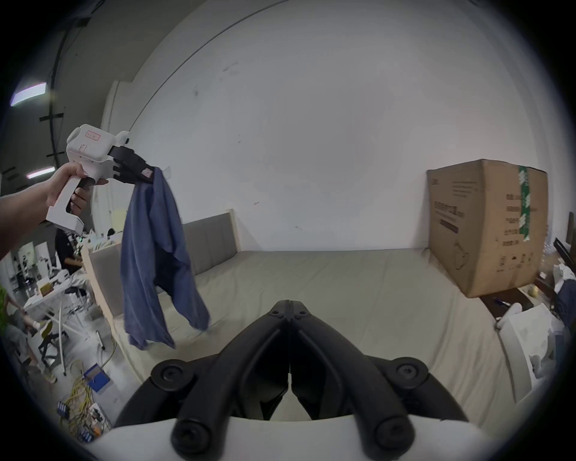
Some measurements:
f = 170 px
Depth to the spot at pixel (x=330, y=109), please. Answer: about 95.1 cm
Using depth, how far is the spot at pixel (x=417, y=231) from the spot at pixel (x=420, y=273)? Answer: about 40.8 cm
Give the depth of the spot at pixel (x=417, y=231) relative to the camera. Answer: about 91.2 cm
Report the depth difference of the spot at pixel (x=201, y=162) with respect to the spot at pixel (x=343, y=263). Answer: about 60.4 cm
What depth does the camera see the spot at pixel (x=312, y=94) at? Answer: about 96.1 cm
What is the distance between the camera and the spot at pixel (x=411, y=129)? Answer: about 76.8 cm
